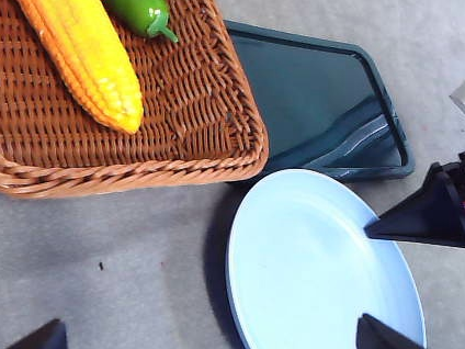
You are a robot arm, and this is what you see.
Q1. Camera-to-black tray @ 315,100 range in cm? Leave out the unit.
A1. 49.6

Q2. Need the left-right offset of the black tray @ 315,100 wrt the fingertips. Answer in cm.
A2. right by 10.0

